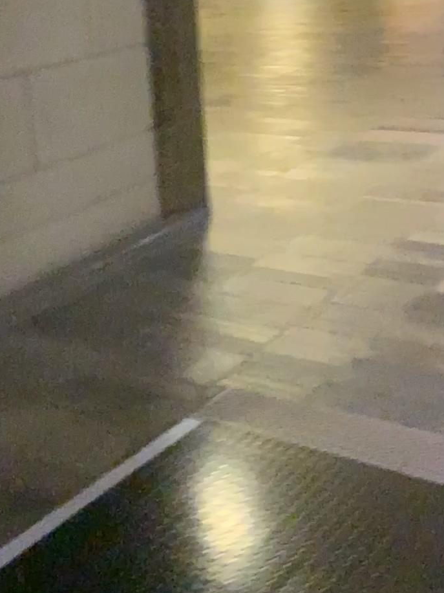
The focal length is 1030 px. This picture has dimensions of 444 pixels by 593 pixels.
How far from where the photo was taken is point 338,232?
15.0 feet

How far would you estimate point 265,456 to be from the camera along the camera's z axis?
2787 mm

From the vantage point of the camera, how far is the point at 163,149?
476cm

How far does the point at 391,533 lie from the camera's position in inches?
95.2

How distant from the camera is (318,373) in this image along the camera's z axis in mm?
3280

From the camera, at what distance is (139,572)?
2.30m

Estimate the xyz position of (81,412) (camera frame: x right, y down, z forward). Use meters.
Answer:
(-0.43, 0.35, 3.14)

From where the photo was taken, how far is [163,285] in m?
4.08

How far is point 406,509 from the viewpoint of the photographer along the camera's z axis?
8.25 ft

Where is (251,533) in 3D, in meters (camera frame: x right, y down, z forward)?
(0.07, 0.54, 2.43)

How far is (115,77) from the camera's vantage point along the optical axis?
14.6 feet
